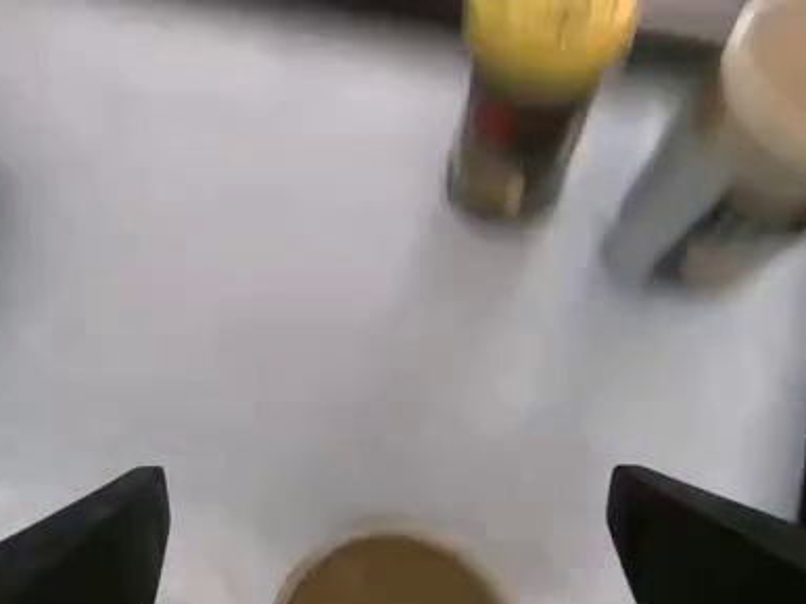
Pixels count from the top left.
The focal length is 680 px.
Input: what move, relative to the hand itself, reaches the yellow-capped jar near <539, 95>
Output: 2.0 inches to the right, 2.5 inches up, 4.7 inches forward
